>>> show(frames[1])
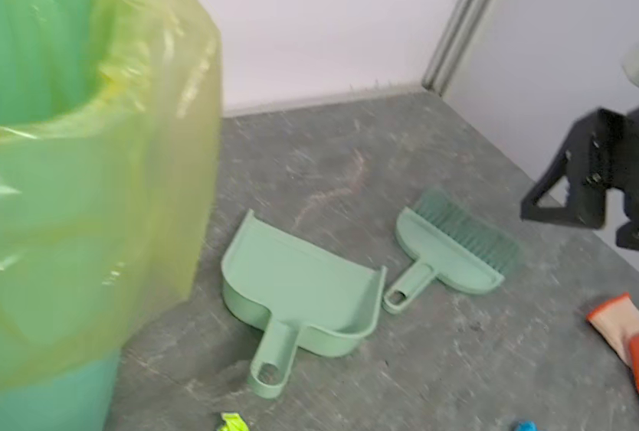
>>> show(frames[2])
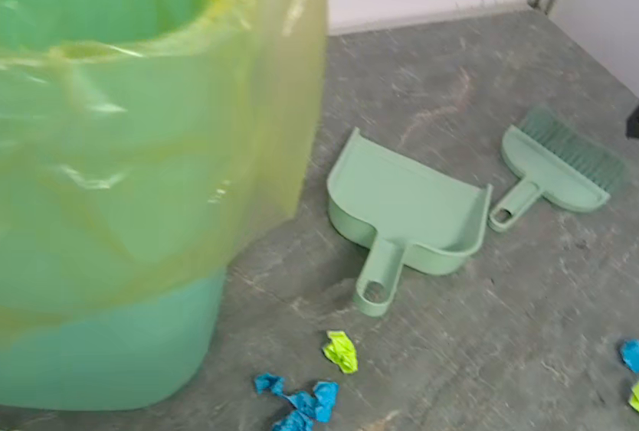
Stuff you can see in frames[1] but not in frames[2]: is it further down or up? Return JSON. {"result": "up"}
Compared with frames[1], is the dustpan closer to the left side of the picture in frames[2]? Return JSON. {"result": "no"}
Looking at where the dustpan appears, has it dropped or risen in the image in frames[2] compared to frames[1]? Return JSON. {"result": "risen"}
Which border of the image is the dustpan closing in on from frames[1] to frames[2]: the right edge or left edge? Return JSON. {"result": "right edge"}
